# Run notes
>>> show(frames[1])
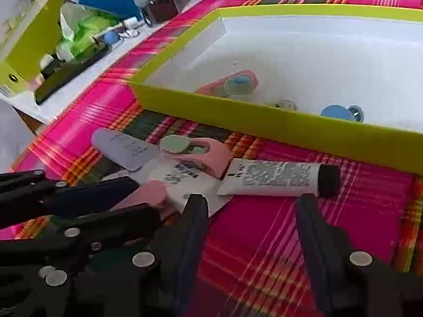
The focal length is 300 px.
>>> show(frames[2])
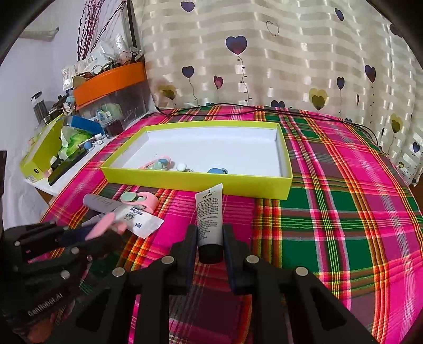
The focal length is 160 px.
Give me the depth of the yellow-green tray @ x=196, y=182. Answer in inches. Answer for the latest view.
7.6
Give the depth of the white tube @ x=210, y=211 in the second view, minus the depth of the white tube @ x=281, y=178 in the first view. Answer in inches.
-1.4
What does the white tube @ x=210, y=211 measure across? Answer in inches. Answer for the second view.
0.8
